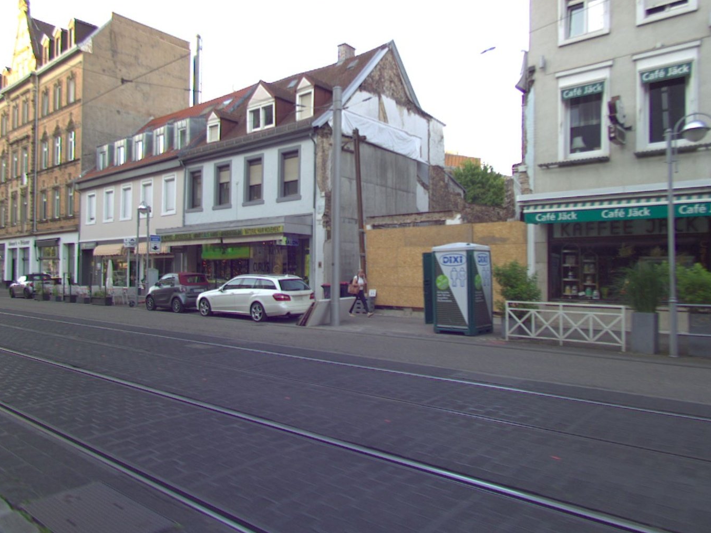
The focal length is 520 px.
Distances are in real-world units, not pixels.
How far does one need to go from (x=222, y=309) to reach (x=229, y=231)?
486cm

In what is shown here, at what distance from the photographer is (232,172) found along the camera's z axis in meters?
24.4

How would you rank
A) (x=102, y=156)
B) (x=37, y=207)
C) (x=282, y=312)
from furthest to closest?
(x=37, y=207) > (x=102, y=156) > (x=282, y=312)

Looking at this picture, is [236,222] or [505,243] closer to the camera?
[505,243]

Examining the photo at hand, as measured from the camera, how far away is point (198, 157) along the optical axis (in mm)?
25606

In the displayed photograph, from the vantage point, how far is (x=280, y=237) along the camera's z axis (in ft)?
66.0

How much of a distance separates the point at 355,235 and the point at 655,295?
13.0 m

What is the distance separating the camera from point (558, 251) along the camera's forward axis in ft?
53.2

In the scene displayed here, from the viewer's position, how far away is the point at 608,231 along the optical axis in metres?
14.7

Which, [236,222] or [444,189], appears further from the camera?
[444,189]

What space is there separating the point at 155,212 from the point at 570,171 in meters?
21.7

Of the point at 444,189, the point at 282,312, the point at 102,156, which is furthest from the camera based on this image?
the point at 102,156

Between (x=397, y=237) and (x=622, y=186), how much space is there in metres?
7.58

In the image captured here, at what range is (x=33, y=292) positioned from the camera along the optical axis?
29.1 metres

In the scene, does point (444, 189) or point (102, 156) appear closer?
point (444, 189)

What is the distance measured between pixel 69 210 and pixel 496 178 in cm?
3045

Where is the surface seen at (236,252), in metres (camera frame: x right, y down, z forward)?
(-5.56, -0.63, 24.01)

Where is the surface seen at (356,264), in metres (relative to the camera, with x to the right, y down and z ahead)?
(-0.01, -0.09, 22.30)

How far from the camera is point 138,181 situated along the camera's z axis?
97.4 feet

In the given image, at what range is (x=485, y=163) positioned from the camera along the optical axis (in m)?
38.2

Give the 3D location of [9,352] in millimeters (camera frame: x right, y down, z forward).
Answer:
(-6221, 1497, 9014)

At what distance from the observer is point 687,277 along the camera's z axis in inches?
429

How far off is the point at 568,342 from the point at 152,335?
9269 millimetres
